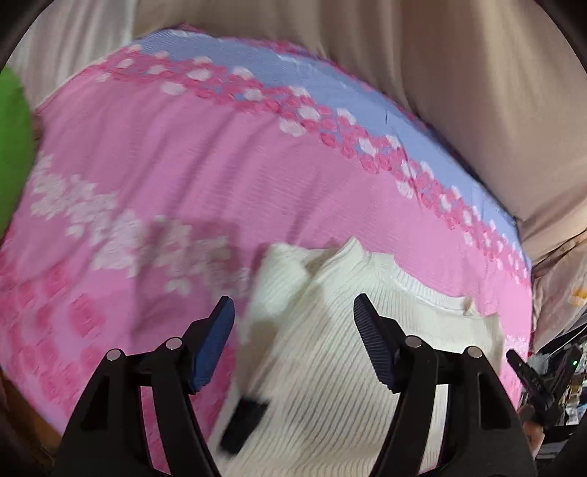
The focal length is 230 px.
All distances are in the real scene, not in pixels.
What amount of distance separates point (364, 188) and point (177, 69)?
35.7 centimetres

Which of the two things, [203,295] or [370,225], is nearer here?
[203,295]

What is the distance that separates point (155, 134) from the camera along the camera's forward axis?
0.203 meters

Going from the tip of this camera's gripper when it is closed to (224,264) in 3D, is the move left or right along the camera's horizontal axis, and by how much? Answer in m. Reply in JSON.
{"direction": "left", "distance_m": 0.057}

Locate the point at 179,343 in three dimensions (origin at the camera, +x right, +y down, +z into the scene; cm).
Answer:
(-4.2, 3.8, 7.0)

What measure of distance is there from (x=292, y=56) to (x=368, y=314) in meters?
0.543

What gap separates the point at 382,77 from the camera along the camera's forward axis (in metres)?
0.426

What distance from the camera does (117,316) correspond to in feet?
0.439

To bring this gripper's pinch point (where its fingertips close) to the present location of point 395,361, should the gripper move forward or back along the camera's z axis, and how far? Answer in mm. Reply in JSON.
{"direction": "back", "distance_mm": 63}

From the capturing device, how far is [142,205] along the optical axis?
0.174 m

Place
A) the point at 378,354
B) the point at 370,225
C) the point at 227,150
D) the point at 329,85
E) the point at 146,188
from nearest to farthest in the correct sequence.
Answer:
the point at 378,354 → the point at 146,188 → the point at 227,150 → the point at 370,225 → the point at 329,85

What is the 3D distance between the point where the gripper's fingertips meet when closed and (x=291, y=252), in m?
0.069

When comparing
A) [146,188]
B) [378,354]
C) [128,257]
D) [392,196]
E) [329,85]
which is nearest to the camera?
[378,354]

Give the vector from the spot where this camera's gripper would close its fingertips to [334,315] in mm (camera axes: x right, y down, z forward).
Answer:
(34, 24, 39)

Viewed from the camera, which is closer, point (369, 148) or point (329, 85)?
point (369, 148)

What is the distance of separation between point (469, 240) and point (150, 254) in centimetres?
51.7

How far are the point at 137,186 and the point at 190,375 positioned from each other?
0.192 metres

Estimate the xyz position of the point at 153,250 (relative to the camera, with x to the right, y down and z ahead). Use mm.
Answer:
(-117, 8, 165)

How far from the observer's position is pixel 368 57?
385 mm

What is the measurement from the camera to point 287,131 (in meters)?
0.272

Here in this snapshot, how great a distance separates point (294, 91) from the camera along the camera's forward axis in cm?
31.9

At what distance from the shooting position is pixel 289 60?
359 millimetres

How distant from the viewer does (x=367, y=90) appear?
451 mm

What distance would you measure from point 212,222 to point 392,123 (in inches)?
16.22

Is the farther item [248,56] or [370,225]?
[248,56]

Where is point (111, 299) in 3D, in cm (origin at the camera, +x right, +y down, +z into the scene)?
(-14.8, 4.9, 13.6)

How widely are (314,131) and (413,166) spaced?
205mm
